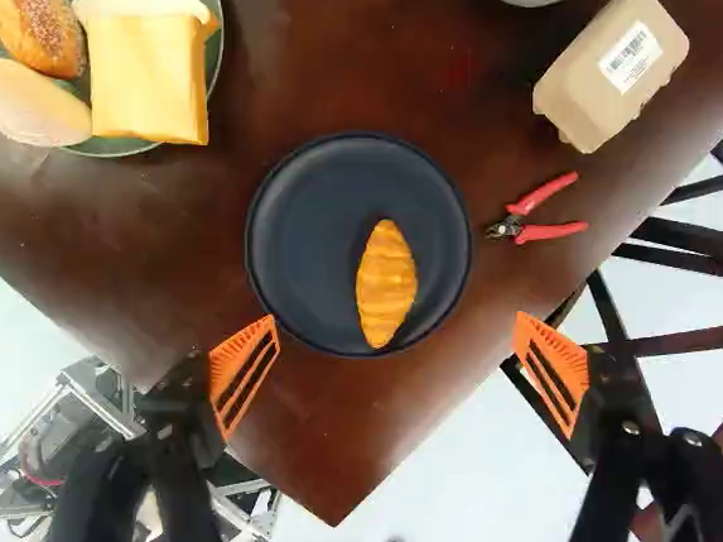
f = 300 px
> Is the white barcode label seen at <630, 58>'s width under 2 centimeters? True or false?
False
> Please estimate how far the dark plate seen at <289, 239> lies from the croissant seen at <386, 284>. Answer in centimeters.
13.2 centimeters
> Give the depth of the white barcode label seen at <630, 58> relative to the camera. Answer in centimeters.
28.1 centimeters
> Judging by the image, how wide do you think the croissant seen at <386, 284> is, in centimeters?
6.7 centimeters
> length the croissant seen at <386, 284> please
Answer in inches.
5.6 inches
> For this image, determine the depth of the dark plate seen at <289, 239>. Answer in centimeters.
35.6 centimeters
